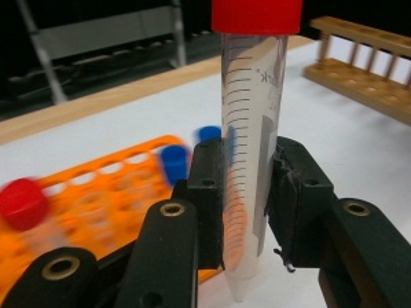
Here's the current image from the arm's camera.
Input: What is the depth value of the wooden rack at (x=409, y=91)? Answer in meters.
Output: 0.387 m
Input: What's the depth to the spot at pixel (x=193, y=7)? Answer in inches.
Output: 88.2 in
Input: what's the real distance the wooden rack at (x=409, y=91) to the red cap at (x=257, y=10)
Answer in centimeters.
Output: 42.5 cm
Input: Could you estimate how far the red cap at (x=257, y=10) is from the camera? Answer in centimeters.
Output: 5.9 cm
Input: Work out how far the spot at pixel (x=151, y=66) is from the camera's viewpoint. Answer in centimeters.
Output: 199.5 cm
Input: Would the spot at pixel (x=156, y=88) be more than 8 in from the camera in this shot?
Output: yes
